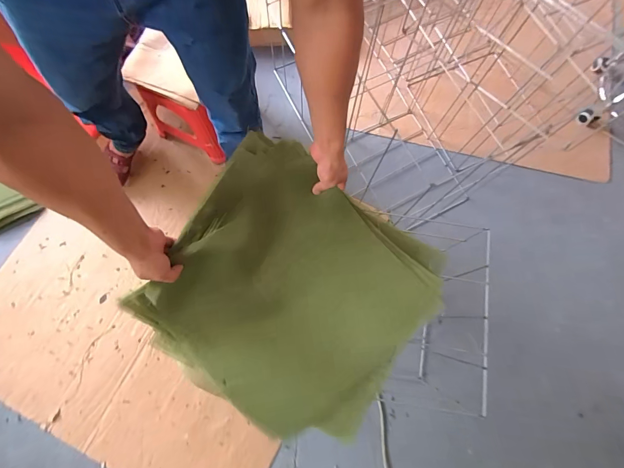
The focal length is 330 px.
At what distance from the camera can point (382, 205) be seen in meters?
1.191

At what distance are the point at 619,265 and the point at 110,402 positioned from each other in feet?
5.550

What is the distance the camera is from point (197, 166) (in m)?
1.222

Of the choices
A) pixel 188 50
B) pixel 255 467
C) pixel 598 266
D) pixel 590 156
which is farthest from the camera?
pixel 590 156

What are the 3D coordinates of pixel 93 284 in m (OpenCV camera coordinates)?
(-0.731, 0.169, 1.113)

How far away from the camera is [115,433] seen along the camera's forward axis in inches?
39.07

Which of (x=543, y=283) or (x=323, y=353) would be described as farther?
(x=543, y=283)

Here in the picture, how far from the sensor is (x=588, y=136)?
1.226m

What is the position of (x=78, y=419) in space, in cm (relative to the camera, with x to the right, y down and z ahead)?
(-70.5, 55.9, 100.4)

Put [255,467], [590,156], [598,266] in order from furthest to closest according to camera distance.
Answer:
[590,156]
[598,266]
[255,467]

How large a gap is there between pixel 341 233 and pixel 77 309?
3.128 feet

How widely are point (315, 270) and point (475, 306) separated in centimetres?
54.1

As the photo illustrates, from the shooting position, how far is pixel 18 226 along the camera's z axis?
1.163 m

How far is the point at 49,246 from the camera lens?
114.6cm

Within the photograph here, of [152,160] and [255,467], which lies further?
[152,160]

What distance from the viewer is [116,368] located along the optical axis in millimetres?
1052

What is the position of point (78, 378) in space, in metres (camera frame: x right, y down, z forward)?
(-0.732, 0.451, 1.042)

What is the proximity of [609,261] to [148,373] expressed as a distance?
1.553 m

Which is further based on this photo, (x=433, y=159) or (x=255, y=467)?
(x=433, y=159)

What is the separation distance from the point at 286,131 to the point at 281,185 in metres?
0.708

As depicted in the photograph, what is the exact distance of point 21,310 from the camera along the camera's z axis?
3.589 feet

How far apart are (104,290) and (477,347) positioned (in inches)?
45.59

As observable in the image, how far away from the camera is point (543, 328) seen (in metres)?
1.066
